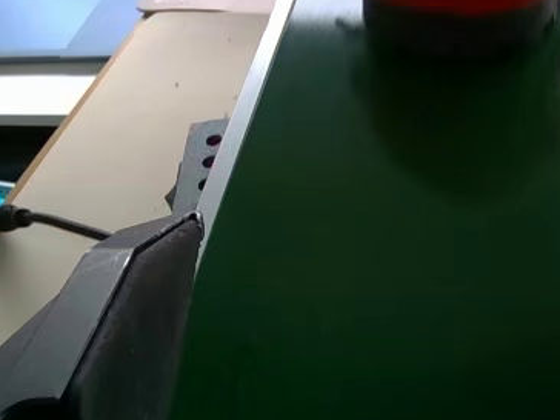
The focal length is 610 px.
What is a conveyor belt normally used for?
Moving items from place to place.
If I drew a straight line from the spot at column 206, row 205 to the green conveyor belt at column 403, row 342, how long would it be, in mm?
About 65 mm
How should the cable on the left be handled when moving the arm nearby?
Keep it clear and avoid snagging it.
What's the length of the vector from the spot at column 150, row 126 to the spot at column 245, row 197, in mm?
About 130 mm
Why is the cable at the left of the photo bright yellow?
It isn't yellow; it's black.
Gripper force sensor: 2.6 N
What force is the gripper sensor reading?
2.6 N
